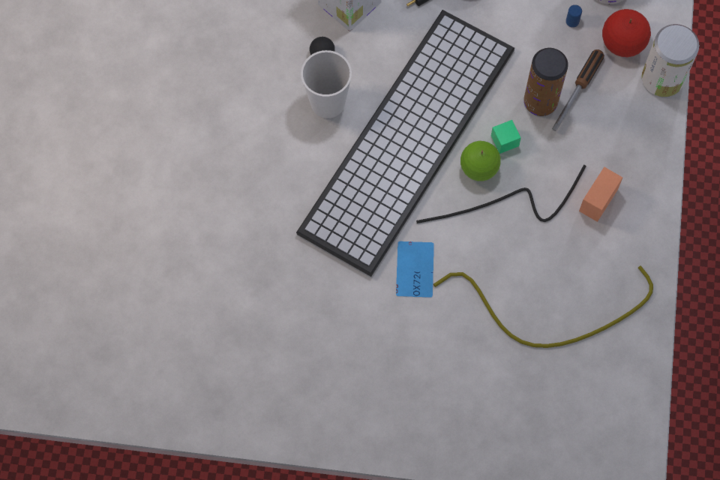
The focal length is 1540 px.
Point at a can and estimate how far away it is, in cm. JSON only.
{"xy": [545, 81], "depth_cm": 225.3}
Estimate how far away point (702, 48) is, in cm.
343.0
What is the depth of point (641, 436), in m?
2.200
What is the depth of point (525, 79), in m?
2.393
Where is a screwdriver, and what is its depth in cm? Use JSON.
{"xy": [582, 82], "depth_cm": 236.9}
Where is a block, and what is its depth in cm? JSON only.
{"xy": [505, 136], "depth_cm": 232.4}
